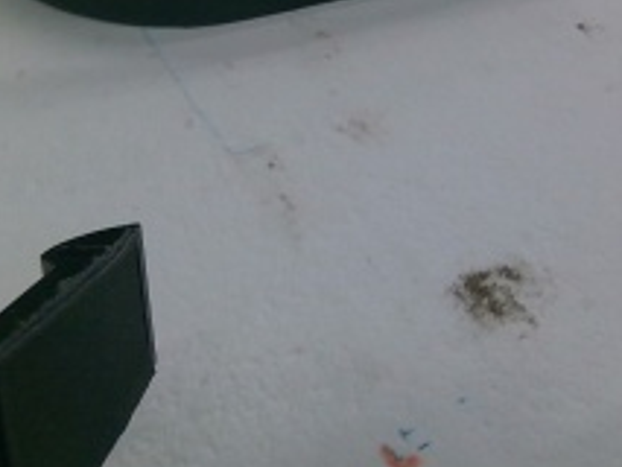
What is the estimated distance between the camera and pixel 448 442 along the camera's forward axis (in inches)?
5.63

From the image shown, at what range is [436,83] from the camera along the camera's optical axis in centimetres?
23.0

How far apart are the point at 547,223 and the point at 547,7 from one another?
0.134 meters

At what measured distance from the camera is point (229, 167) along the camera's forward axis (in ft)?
0.639

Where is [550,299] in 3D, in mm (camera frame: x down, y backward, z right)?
(18, -170, 66)

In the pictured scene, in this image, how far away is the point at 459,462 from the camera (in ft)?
0.459

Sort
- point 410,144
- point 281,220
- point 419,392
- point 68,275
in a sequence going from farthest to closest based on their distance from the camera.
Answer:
point 410,144
point 281,220
point 419,392
point 68,275

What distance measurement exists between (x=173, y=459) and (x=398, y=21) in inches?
7.48

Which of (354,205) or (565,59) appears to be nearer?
(354,205)

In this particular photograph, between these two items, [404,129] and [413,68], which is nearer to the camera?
[404,129]

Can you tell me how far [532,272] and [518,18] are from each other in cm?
13.9

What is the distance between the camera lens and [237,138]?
0.203m

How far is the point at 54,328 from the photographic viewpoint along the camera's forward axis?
0.073 metres

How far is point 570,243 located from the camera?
184 mm

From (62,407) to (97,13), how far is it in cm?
19.9

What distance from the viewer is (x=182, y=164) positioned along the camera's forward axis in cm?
19.5

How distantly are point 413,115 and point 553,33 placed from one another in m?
0.090

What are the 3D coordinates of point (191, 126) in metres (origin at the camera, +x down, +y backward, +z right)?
(-0.034, -0.206, -0.038)

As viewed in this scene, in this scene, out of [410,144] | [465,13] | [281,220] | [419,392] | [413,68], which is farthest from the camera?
[465,13]

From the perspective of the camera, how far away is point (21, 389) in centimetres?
6.7

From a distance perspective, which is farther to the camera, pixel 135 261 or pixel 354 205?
pixel 354 205

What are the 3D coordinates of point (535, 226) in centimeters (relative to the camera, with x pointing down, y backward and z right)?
(-0.2, -18.8, 6.8)
